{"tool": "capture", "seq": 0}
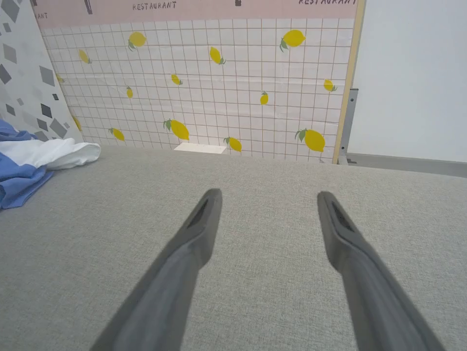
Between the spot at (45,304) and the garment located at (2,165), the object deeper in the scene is the garment located at (2,165).
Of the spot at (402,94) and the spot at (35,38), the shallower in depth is the spot at (402,94).
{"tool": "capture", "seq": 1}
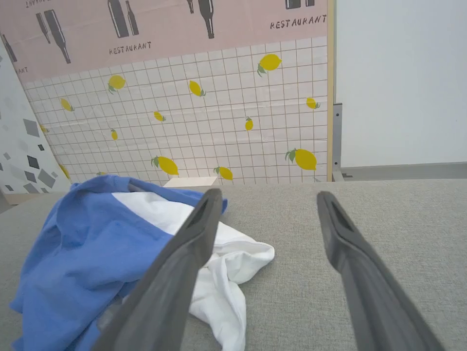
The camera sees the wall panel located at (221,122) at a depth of 91.0 centimetres.
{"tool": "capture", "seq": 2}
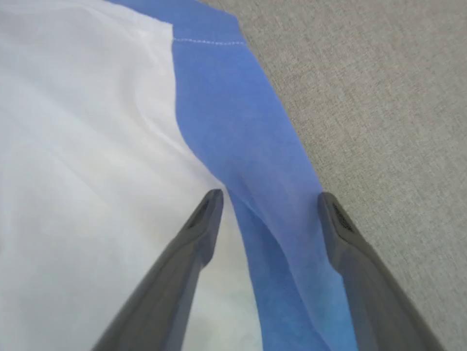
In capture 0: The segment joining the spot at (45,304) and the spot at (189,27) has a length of 87.5 centimetres.
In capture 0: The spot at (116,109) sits 112.2 centimetres from the camera.
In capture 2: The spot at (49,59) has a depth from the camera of 12.5 centimetres.
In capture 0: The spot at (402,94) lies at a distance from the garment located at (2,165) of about 116.1 centimetres.
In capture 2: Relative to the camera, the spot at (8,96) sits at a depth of 12.6 centimetres.
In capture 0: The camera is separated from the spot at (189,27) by 84.4 centimetres.
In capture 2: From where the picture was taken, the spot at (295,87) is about 12.0 centimetres away.
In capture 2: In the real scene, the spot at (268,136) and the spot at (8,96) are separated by 13.0 centimetres, point to point.
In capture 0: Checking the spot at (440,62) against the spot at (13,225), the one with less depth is the spot at (13,225).
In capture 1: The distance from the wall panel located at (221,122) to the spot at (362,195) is 65.2 centimetres.
